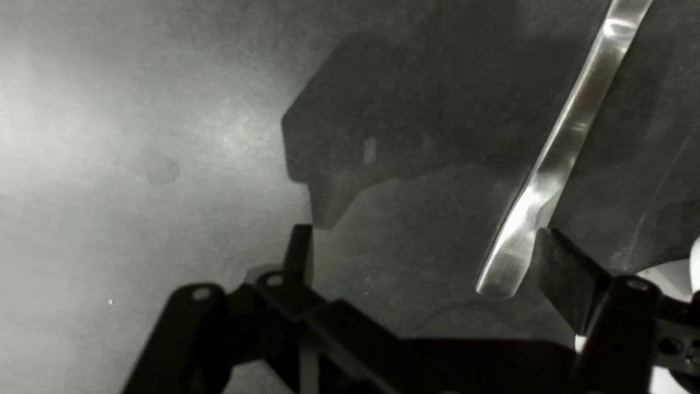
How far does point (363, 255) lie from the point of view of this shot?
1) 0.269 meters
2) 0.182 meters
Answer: 2)
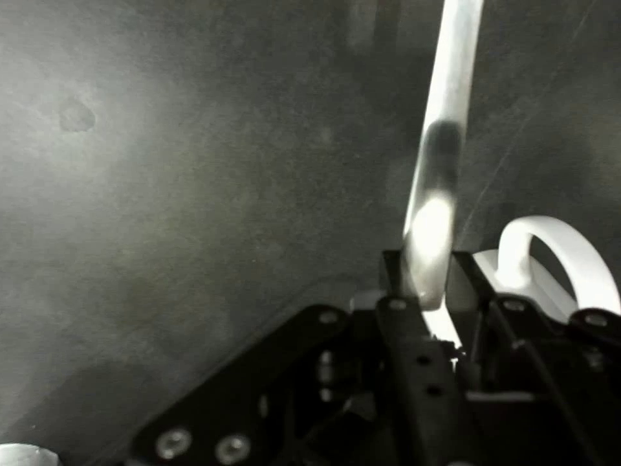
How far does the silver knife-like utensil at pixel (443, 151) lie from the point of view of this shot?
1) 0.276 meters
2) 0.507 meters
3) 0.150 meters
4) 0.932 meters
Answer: 3)
